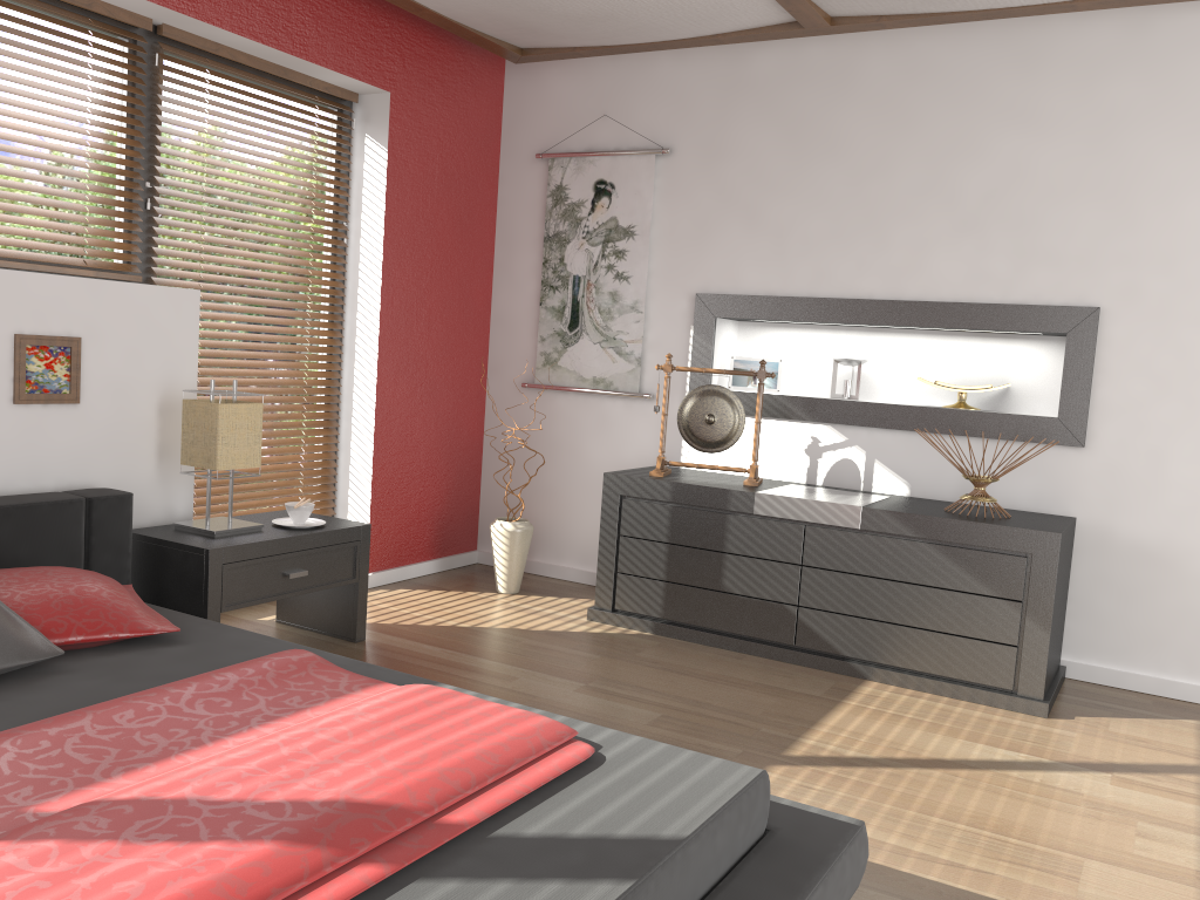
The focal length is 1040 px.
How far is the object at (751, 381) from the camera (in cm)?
454.7
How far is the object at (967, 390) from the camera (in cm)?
413.7
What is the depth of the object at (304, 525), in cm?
357.5
